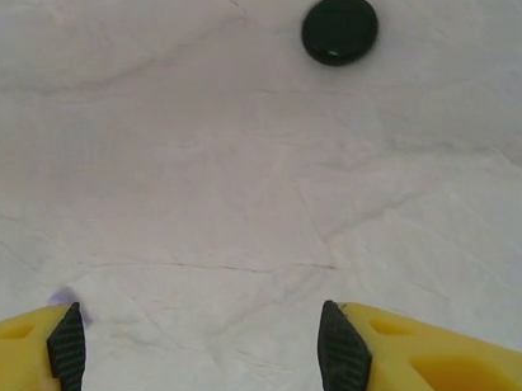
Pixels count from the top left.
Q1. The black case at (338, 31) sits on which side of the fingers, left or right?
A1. Right

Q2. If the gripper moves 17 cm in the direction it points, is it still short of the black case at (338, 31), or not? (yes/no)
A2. Yes

